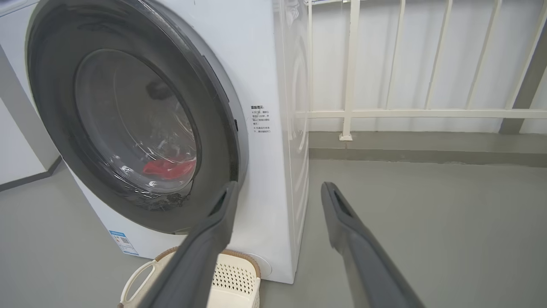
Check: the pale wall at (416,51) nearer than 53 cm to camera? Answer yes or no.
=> No.
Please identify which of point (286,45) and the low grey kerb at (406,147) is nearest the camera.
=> Point (286,45) is nearer the lens.
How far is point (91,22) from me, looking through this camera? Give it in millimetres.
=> Maybe 305 mm.
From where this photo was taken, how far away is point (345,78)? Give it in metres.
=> Somewhere near 1.240 m.
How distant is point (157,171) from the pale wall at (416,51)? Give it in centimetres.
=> ~137.9 cm
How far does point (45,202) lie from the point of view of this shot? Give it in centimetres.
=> Roughly 115.8 cm from the viewpoint.
